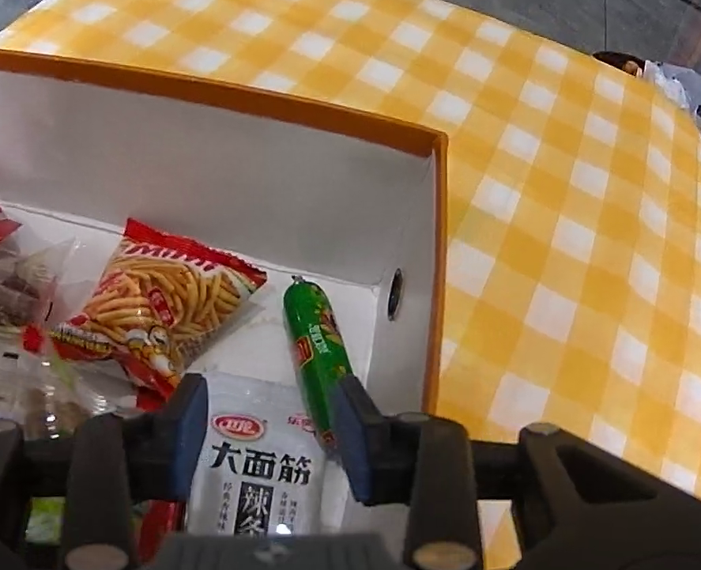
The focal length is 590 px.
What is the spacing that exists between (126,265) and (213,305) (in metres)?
0.04

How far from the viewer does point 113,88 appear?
8.45 inches

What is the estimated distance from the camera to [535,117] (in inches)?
16.32

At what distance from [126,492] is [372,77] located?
381mm

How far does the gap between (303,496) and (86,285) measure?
148 mm

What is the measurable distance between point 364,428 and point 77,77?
18.9cm

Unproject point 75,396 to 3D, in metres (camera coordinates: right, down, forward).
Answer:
(-0.112, 0.048, 0.223)

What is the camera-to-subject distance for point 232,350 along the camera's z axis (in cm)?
27.8

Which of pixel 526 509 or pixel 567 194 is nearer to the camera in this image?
pixel 526 509

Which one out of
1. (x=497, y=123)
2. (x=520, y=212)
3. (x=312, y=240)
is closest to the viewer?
(x=312, y=240)

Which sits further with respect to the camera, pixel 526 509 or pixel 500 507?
pixel 500 507

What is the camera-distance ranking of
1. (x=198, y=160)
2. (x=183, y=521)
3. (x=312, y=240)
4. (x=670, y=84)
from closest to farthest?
(x=183, y=521), (x=198, y=160), (x=312, y=240), (x=670, y=84)

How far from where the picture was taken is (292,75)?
1.283 ft

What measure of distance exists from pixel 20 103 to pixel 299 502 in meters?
0.21

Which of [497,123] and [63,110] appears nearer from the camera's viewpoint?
[63,110]

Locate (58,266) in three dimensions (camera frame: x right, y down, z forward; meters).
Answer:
(-0.140, -0.008, 0.261)

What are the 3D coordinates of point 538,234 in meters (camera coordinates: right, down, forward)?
(0.117, -0.030, 0.353)

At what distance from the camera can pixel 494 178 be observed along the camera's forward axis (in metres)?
0.37

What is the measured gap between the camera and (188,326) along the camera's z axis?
24.8cm

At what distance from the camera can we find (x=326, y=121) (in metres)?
0.22

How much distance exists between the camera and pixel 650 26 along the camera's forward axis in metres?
1.47

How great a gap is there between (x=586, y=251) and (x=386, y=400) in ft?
0.64

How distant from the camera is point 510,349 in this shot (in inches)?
12.09
